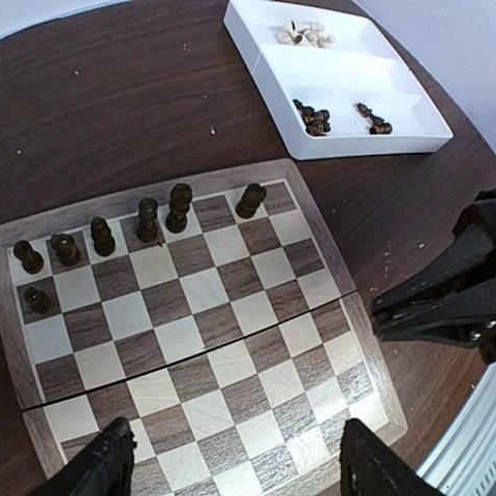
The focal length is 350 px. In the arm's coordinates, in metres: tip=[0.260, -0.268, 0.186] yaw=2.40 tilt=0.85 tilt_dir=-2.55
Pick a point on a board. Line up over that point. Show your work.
Board: pixel (221, 333)
Where the gripper would land: (183, 412)
Offset right in the image ≈ 0.026 m
Offset up in the image ≈ 0.060 m
Image right, in the arm's axes = (cos(yaw), sin(yaw)) = (cos(2.40), sin(2.40)) = (-0.737, 0.675)
Image up, in the arm's axes = (-sin(yaw), cos(yaw)) = (-0.675, -0.737)
Move = offset right × image right + offset up × image up = 0.026 × (-0.737, 0.675) + 0.060 × (-0.675, -0.737) = (-0.060, -0.027) m
Target = tip + move = (0.260, -0.268) + (-0.060, -0.027) = (0.200, -0.295) m
Distance to move = √((-0.060)² + (-0.027)²) = 0.066 m
Lined up already (within 0.02 m)? 0.066 ≥ 0.02, so no
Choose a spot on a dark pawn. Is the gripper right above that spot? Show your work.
Dark pawn: pixel (31, 258)
Where the gripper would land: (183, 412)
Offset right in the image ≈ -0.118 m
Offset up in the image ≈ 0.096 m
Image right, in the arm's axes = (cos(yaw), sin(yaw)) = (cos(2.40), sin(2.40)) = (-0.737, 0.675)
Image up, in the arm's axes = (-sin(yaw), cos(yaw)) = (-0.675, -0.737)
Move = offset right × image right + offset up × image up = -0.118 × (-0.737, 0.675) + 0.096 × (-0.675, -0.737) = (0.022, -0.150) m
Target = tip + move = (0.260, -0.268) + (0.022, -0.150) = (0.282, -0.418) m
Distance to move = √(0.022² + (-0.150)²) = 0.152 m
Lined up (within 0.02 m)? 0.152 ≥ 0.02, so no
